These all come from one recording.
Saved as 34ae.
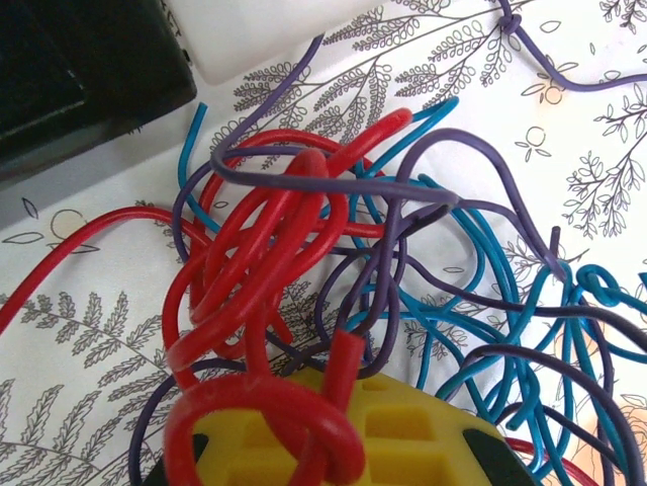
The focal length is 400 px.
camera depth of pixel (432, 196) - 2.5 in.
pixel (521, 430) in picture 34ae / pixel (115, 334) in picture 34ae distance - 4.3 in.
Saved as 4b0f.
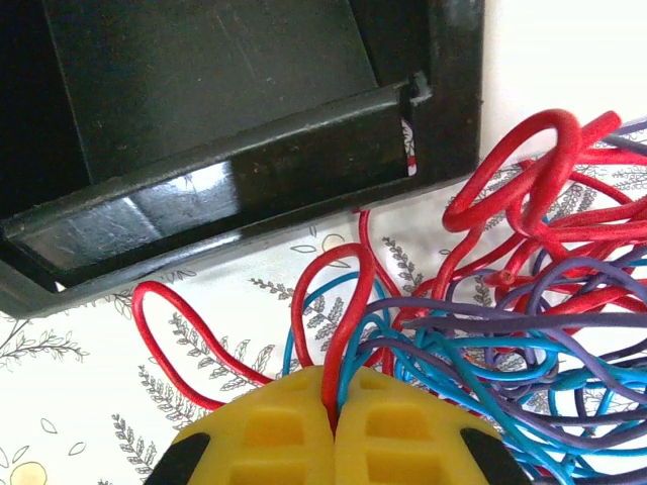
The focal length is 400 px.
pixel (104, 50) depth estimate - 5.1 in.
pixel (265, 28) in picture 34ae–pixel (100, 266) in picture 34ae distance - 2.5 in.
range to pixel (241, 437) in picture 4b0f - 2.6 in.
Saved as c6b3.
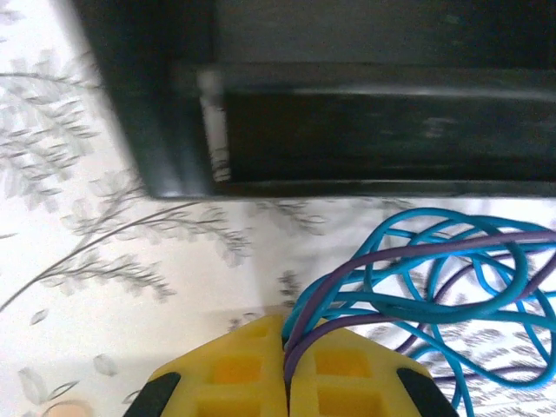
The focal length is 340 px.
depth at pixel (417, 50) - 3.7 in.
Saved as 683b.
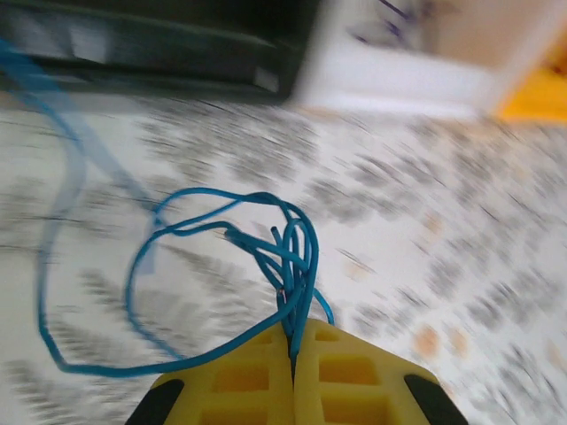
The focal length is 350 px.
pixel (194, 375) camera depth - 2.6 in.
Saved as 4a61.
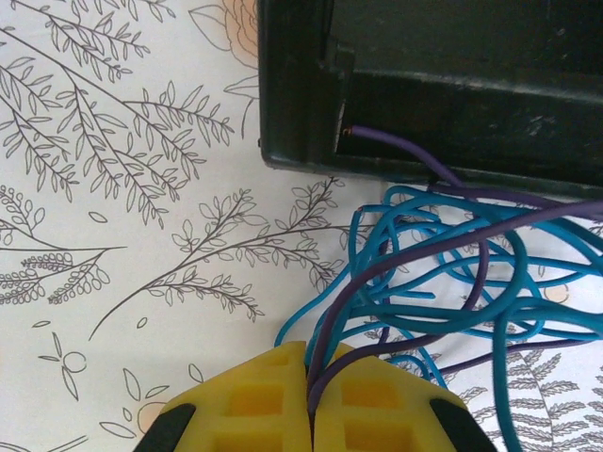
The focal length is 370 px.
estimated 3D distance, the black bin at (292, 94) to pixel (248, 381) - 2.2 in.
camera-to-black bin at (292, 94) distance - 2.5 in.
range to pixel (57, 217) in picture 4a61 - 4.2 in.
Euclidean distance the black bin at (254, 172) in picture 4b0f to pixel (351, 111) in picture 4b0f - 0.9 in.
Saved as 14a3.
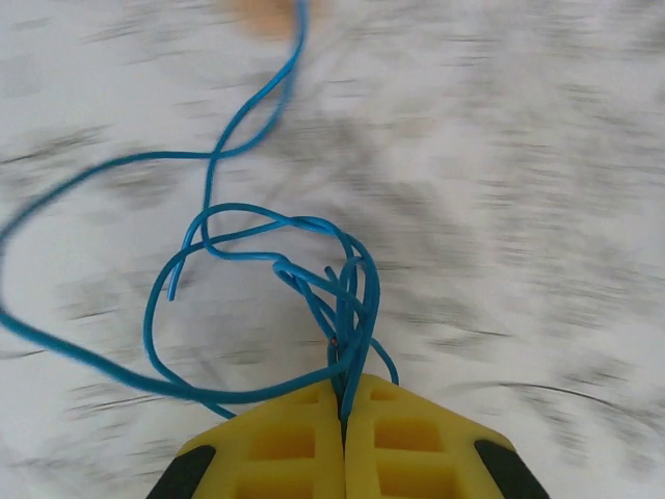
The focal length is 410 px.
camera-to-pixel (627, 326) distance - 5.2 in.
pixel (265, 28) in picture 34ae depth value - 2.4 in.
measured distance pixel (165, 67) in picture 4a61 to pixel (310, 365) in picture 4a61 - 3.6 in.
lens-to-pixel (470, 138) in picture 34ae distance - 3.7 in.
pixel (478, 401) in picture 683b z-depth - 8.4 in.
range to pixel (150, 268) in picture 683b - 5.5 in.
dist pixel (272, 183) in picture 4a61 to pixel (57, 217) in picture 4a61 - 2.5 in.
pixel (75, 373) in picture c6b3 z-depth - 3.6 in.
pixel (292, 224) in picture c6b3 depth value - 3.8 in.
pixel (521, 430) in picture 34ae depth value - 4.3 in.
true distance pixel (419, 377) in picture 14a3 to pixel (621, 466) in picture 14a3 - 3.0 in.
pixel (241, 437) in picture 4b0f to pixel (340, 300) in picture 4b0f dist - 2.4 in.
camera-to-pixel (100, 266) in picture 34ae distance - 3.5 in.
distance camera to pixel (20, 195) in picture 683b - 4.9 in.
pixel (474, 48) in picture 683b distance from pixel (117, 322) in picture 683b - 8.9 in.
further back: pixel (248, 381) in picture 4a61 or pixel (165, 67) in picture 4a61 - Pixel (165, 67) in picture 4a61.
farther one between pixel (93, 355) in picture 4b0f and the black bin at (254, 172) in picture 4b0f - Pixel (93, 355) in picture 4b0f.
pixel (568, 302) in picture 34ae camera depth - 4.2 in.
